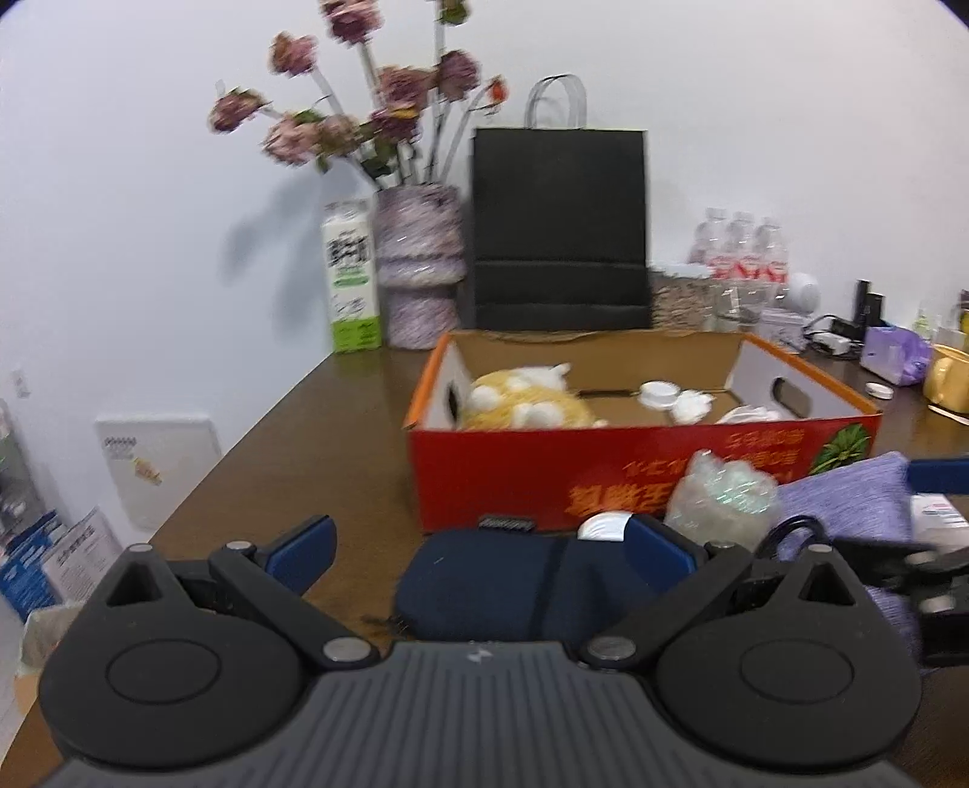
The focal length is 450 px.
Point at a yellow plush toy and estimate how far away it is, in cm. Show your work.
Pixel: (526, 397)
Edge pixels: (467, 399), (574, 396)
Size in the image = √((574 - 467)² + (399 - 396)²) = 107 px
Actual size ≈ 8.1 cm
Depth = focal length × actual size / size in the image = 450 × 8.1 / 107 = 34.1 cm
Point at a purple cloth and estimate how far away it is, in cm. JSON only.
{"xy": [863, 499], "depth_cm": 17.8}
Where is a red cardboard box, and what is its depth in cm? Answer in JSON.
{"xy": [553, 477], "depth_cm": 24.9}
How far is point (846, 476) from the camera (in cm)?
19.8
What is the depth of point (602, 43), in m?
0.57
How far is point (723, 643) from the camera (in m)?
0.06
